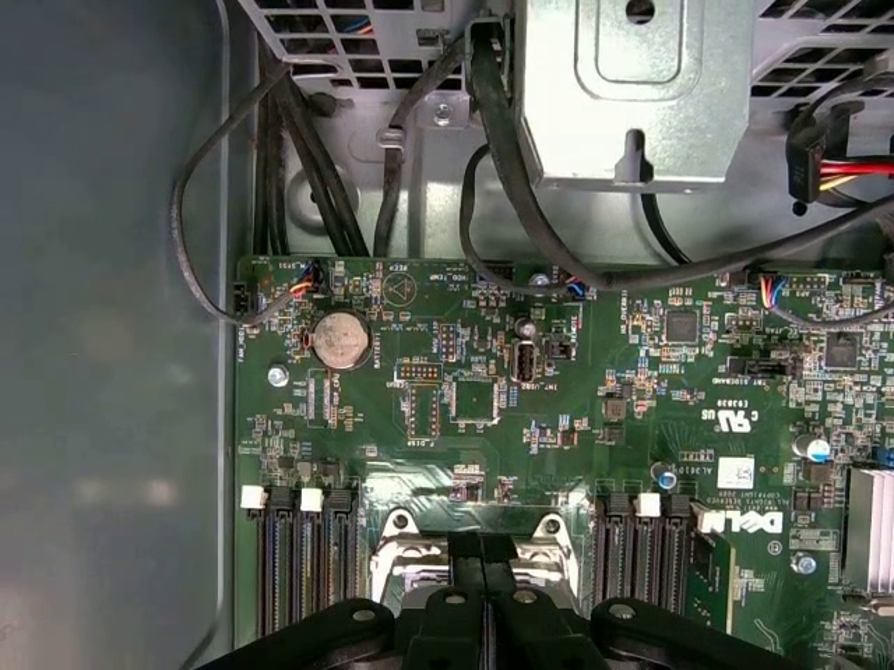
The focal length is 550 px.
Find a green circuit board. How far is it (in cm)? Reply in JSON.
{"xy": [467, 426], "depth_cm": 20.2}
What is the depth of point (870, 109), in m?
0.205
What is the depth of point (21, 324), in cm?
10.6
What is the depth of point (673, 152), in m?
0.117
